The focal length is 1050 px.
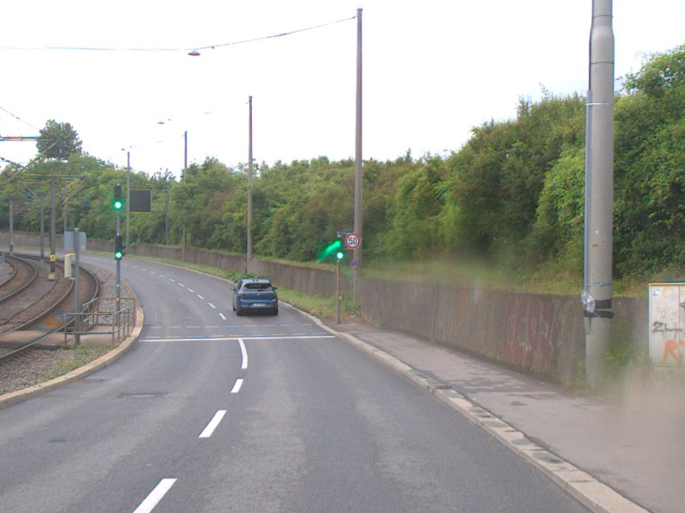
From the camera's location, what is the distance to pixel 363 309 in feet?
136

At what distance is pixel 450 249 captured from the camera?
36496 millimetres

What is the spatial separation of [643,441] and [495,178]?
658 inches

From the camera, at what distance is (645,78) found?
1743 centimetres

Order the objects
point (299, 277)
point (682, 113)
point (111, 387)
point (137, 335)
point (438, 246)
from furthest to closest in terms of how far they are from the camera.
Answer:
point (299, 277), point (438, 246), point (137, 335), point (111, 387), point (682, 113)

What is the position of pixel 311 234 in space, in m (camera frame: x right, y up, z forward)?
(-1.63, 1.10, 54.72)

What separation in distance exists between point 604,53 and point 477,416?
5.64 metres

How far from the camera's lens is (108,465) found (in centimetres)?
978

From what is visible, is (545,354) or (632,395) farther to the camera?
(545,354)

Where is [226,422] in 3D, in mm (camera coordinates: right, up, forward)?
(-1475, -2011, 13289)

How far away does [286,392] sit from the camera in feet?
56.7

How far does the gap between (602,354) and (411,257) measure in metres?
25.1

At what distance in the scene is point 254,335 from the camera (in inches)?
1341

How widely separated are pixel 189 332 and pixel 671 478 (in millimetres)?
28768

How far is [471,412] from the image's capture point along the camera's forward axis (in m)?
13.7

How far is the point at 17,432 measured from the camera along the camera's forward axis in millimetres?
12396

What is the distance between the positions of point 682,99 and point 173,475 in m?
11.9

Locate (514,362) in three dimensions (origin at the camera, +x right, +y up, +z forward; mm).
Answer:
(3342, -1977, 20290)

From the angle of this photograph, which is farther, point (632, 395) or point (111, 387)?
point (111, 387)

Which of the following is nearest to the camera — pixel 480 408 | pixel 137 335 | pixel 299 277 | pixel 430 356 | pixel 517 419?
pixel 517 419

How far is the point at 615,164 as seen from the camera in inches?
686

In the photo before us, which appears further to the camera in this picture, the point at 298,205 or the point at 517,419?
the point at 298,205

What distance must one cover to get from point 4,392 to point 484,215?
1589 centimetres
